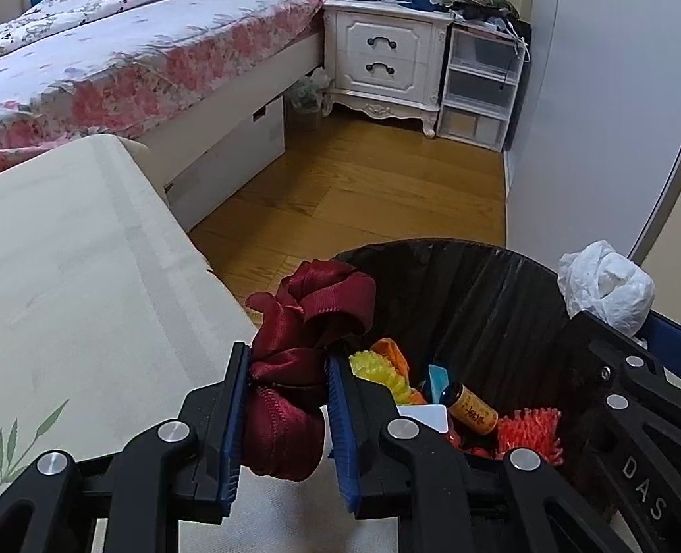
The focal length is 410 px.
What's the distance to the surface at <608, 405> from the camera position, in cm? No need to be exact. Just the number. 9
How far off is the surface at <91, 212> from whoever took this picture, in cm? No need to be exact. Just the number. 23
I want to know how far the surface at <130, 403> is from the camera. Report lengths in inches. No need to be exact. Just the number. 6
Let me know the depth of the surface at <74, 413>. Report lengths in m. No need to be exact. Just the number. 0.14
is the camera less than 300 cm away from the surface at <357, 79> Yes
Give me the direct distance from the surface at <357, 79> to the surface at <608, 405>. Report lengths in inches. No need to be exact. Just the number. 69
